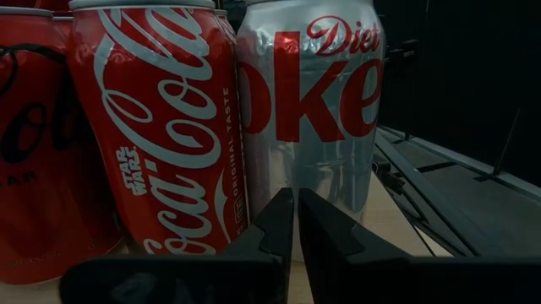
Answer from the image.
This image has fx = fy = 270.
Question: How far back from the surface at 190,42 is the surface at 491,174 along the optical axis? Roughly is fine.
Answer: 2.2 metres.

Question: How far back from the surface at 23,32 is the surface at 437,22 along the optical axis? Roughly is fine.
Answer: 2.0 metres.

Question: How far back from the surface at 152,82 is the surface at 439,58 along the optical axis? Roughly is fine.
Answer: 2.1 metres.

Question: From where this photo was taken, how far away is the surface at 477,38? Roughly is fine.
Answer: 1.9 metres.

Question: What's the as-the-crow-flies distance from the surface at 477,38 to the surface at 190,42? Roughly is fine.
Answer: 2.5 metres.

